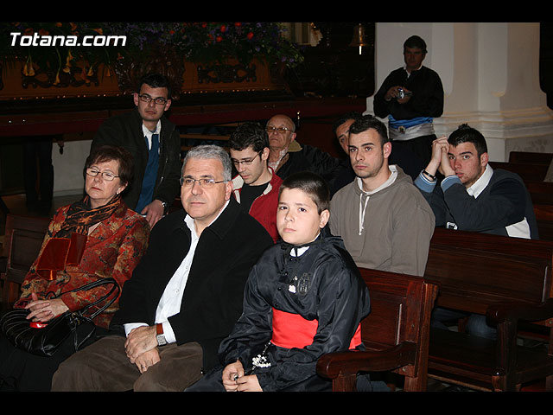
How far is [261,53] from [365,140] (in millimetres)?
5372

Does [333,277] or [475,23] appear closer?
[333,277]

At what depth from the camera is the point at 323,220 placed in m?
3.03

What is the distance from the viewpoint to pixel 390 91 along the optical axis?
7000 mm

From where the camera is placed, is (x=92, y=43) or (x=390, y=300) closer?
(x=390, y=300)

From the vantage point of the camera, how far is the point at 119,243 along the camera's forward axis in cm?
367

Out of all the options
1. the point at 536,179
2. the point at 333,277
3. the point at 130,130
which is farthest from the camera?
the point at 536,179

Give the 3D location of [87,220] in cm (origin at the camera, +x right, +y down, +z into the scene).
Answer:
(-103, 7, 369)

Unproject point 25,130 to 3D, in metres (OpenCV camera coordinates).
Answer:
(-2.56, -0.78, 6.90)

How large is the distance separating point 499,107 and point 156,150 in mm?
5329

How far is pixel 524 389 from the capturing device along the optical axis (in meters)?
4.18

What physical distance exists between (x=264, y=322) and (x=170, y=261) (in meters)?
0.67

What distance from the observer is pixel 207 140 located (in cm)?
974

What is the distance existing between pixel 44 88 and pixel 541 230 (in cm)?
515

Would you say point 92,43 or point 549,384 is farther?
point 92,43

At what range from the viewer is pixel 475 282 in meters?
3.84

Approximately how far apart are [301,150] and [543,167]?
2.32 meters

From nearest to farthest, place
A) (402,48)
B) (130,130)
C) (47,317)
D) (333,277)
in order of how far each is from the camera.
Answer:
1. (333,277)
2. (47,317)
3. (130,130)
4. (402,48)

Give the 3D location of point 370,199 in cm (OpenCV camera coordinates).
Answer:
(53, -5, 384)

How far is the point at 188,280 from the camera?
3.33 metres

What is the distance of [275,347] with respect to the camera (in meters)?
2.95

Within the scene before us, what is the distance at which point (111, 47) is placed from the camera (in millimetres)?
7496

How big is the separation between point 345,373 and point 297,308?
0.38 metres
